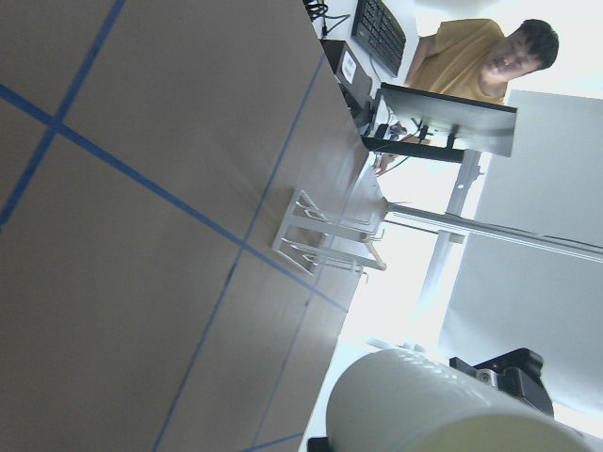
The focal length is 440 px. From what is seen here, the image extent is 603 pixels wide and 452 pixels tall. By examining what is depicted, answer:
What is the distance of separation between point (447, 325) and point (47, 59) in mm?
2468

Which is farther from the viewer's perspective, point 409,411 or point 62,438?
point 62,438

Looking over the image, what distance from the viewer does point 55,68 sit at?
392mm

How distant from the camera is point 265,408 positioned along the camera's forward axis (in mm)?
1026

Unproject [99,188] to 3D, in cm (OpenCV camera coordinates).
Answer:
(-21.5, -4.2, 46.5)

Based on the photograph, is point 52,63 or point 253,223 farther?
point 253,223

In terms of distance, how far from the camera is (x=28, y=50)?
0.368 m

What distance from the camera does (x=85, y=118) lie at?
43.1cm

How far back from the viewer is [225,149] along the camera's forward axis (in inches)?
25.32

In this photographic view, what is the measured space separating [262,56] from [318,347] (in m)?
0.856

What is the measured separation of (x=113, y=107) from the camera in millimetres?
457

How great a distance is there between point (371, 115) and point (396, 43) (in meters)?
0.298

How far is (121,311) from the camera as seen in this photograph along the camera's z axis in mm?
536

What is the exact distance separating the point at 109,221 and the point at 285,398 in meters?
0.810

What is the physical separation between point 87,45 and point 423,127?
1.033 meters

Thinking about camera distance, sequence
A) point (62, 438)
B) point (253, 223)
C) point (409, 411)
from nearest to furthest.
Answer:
point (409, 411) < point (62, 438) < point (253, 223)

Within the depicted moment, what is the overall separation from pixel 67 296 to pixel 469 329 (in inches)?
93.26

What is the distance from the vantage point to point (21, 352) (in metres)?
0.429

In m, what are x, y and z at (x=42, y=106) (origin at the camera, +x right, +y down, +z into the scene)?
(-0.232, -0.109, 0.391)

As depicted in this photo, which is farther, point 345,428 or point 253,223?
point 253,223

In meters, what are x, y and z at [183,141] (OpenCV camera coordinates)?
(-0.152, -0.111, 0.561)

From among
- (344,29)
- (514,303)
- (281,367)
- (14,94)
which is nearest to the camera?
(14,94)

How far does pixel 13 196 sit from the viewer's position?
387 mm
